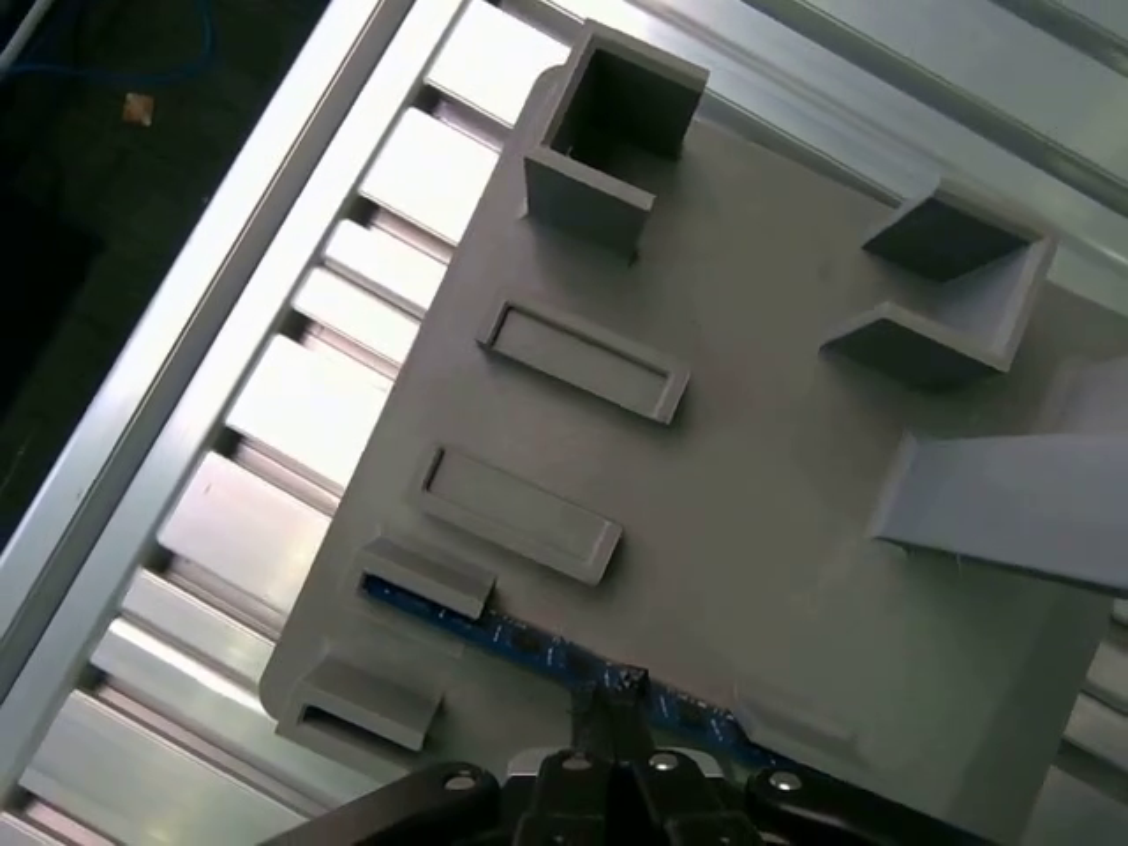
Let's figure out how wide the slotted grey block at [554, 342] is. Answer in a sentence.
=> The slotted grey block at [554, 342] is roughly 1.8 centimeters across.
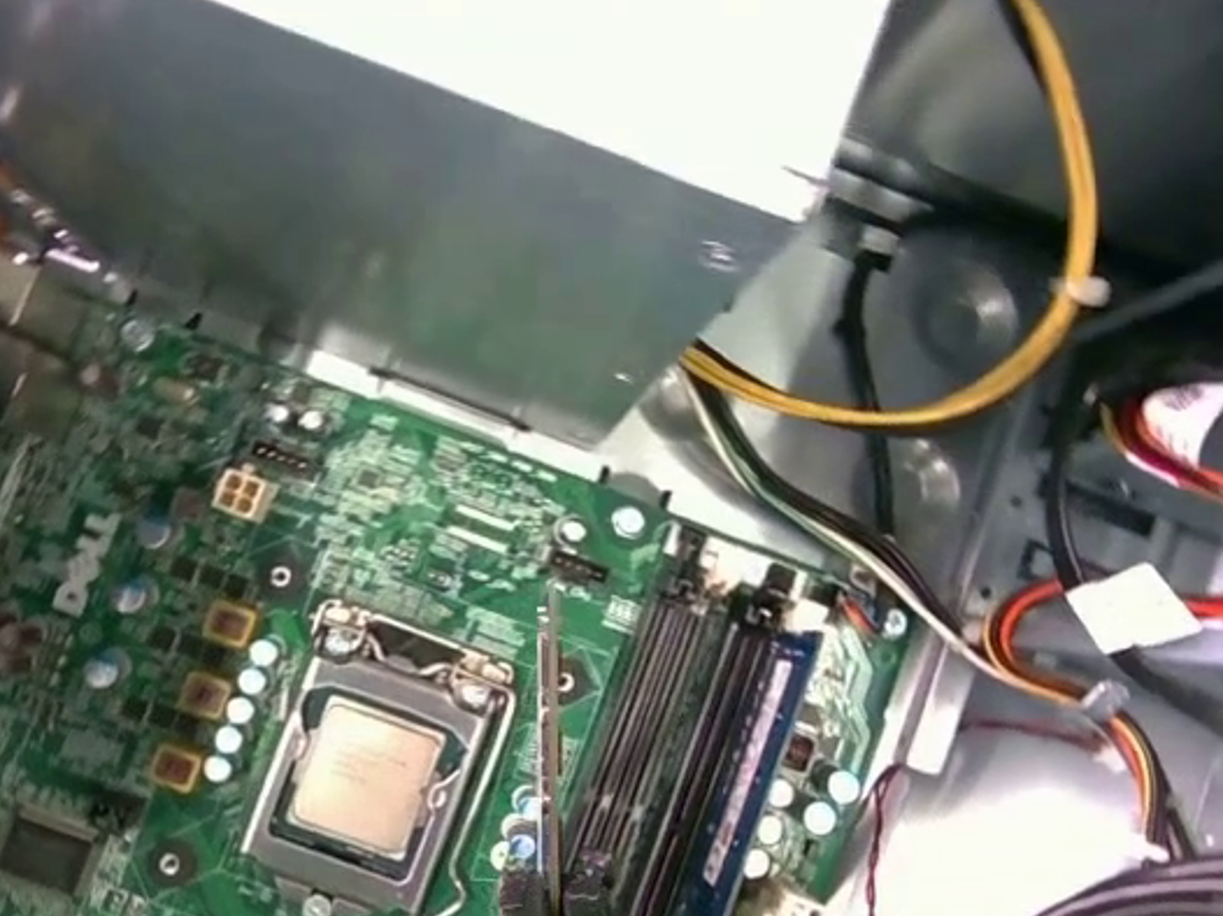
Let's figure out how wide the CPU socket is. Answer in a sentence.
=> The CPU socket is roughly 5.0 centimeters across.
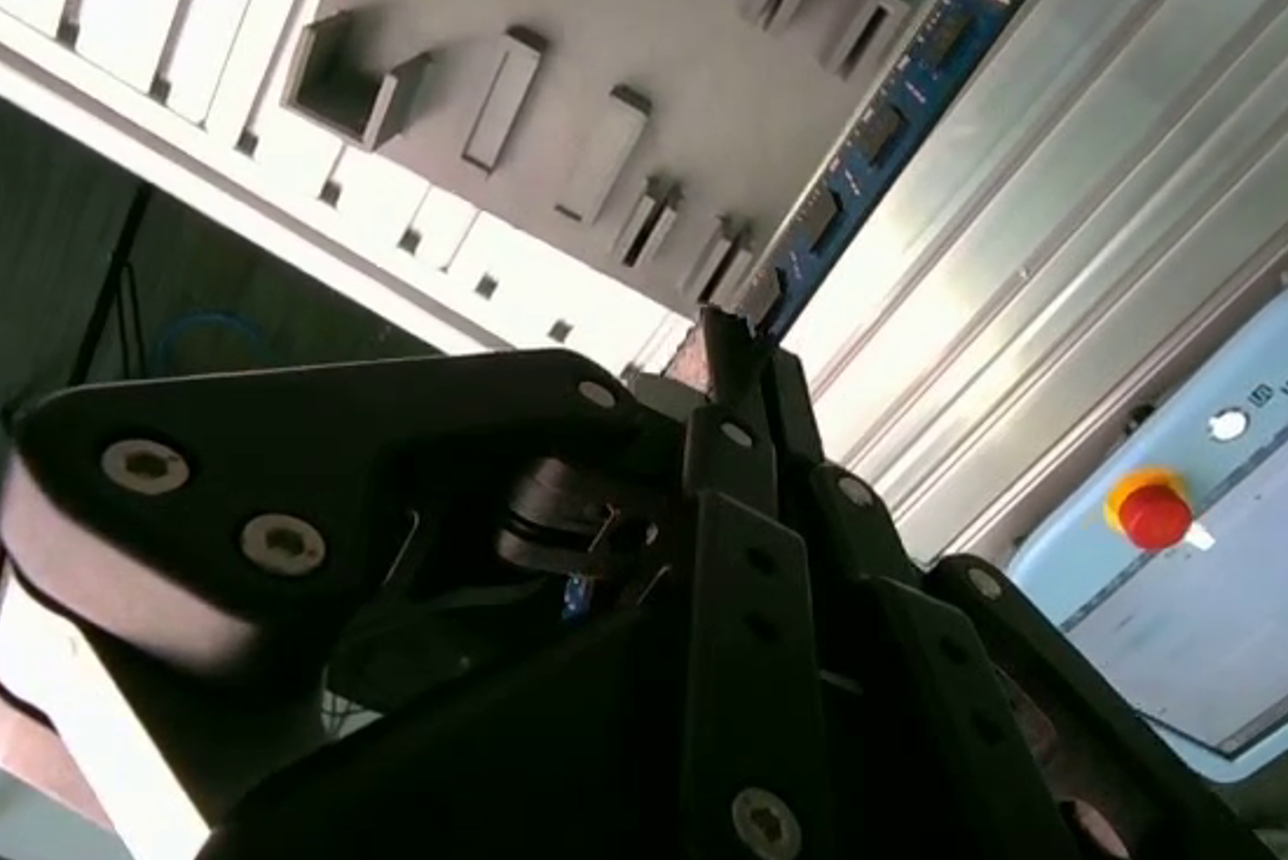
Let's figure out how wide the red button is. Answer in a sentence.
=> The red button is roughly 3.0 centimeters across.
